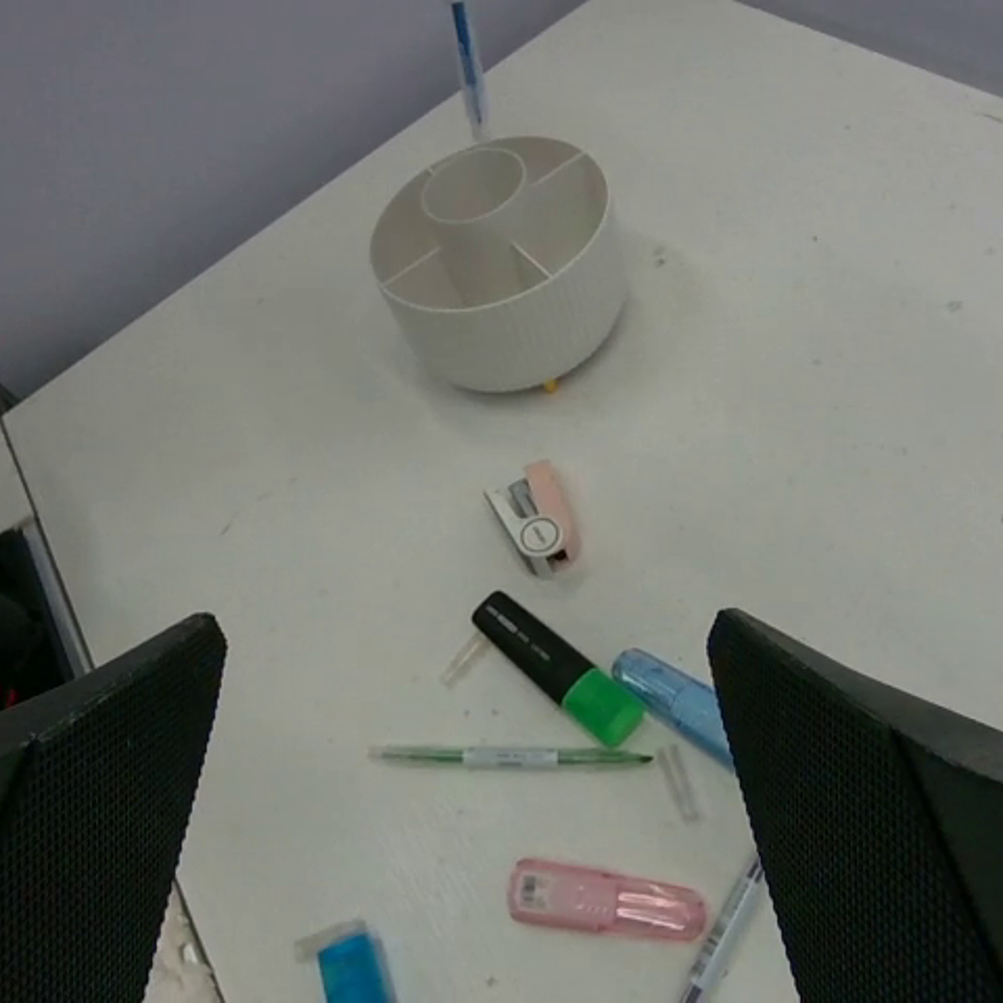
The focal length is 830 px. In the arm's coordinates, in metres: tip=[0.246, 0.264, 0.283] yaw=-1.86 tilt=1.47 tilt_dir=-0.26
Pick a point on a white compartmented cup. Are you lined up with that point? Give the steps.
White compartmented cup: at (496, 262)
Spot straight below the gripper: (649, 873)
Gap right in the image ≈ -0.040 m
Gap up in the image ≈ 0.312 m
Image right, in the arm's axes = (cos(yaw), sin(yaw)) = (cos(-1.86), sin(-1.86)) = (-0.285, -0.958)
Image up, in the arm's axes = (-sin(yaw), cos(yaw)) = (0.958, -0.285)
Move = gap right · image right + gap up · image up = -0.040 · (-0.285, -0.958) + 0.312 · (0.958, -0.285) = (0.310, -0.051) m
New position = tip + move = (0.246, 0.264) + (0.310, -0.051) = (0.556, 0.213) m
Distance to move = √(0.310² + (-0.051)²) = 0.314 m
Lined up (within 0.02 m)? 0.314 ≥ 0.02, so no
